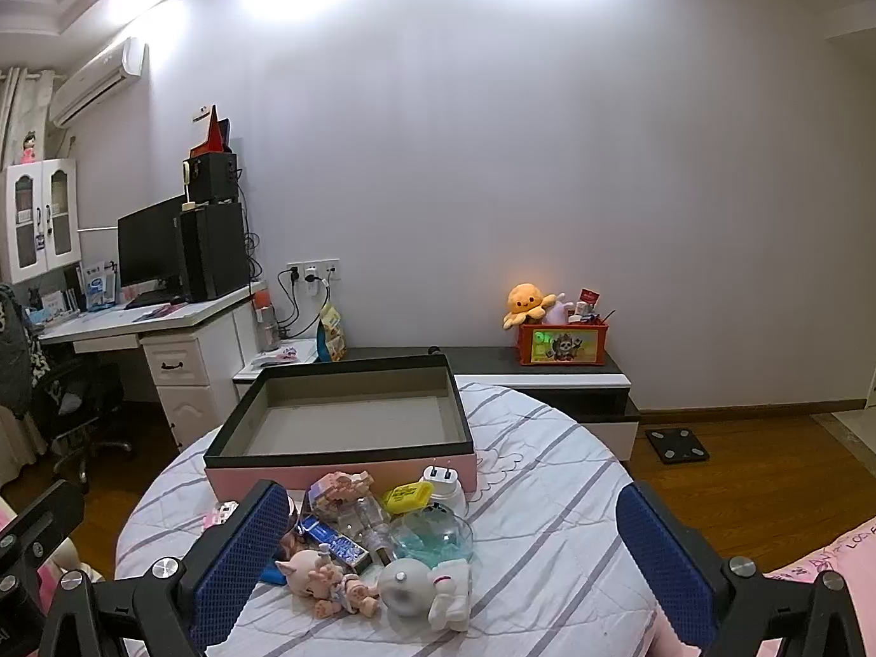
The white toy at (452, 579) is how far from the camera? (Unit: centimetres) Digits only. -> 23.4
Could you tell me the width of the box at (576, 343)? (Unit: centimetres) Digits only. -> 14.8
